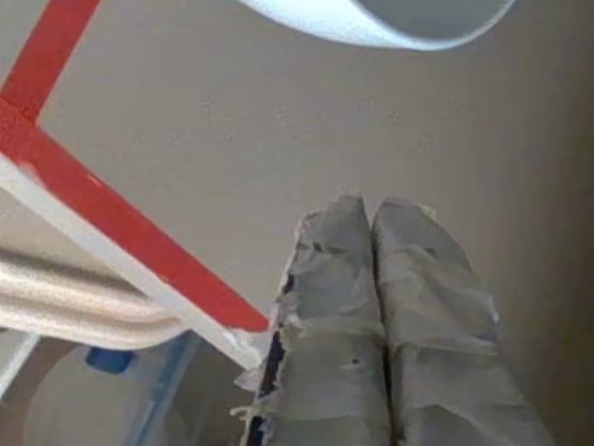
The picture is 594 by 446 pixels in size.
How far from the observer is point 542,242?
1.222 feet

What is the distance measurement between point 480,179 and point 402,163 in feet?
0.17

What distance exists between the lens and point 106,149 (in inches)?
7.79

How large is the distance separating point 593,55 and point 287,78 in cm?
19.6

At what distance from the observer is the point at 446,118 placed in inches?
12.00

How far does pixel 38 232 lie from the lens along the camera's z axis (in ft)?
0.96

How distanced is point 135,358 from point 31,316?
20.7cm

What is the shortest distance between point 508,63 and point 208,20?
15.1cm

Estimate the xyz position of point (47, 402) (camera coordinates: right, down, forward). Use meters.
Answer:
(-0.145, 0.104, 0.519)

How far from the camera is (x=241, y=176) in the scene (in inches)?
9.09

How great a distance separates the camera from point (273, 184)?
0.24 m

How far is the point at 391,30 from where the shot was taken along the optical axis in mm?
165

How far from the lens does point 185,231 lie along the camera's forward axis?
0.715 feet

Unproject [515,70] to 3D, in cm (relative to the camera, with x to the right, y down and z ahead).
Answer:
(7.9, -5.5, 33.8)

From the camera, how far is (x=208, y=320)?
230 mm

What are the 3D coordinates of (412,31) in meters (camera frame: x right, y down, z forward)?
(0.022, -0.036, 0.176)
